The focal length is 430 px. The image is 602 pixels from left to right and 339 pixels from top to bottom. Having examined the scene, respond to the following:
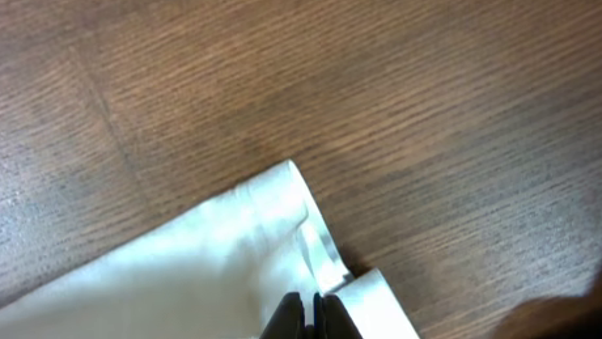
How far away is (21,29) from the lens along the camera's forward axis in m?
0.167

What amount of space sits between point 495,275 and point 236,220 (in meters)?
0.121

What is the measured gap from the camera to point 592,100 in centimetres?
18.2

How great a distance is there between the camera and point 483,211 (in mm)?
188

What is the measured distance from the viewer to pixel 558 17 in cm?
17.6

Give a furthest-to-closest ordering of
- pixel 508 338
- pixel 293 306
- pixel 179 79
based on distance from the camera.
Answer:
pixel 508 338 > pixel 179 79 > pixel 293 306

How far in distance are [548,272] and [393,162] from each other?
0.304ft

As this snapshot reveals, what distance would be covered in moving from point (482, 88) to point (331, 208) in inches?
3.28

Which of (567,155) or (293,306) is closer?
(293,306)

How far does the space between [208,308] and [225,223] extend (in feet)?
0.127

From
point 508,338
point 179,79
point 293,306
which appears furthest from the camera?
point 508,338

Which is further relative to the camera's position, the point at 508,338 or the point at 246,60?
the point at 508,338

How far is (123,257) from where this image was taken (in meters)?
0.183

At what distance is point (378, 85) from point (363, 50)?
0.053 feet

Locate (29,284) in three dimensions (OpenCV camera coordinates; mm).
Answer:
(-114, 49, 184)

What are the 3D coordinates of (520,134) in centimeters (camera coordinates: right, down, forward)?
(9.7, -1.6, 18.3)

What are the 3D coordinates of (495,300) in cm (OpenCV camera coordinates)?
(9.1, 6.1, 19.5)

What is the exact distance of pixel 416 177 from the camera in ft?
0.603

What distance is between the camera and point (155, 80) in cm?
17.3

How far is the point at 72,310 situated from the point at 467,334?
17.7cm

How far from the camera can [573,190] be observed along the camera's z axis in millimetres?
188

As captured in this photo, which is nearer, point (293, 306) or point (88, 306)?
point (293, 306)

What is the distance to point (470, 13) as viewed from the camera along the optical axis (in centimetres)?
17.4
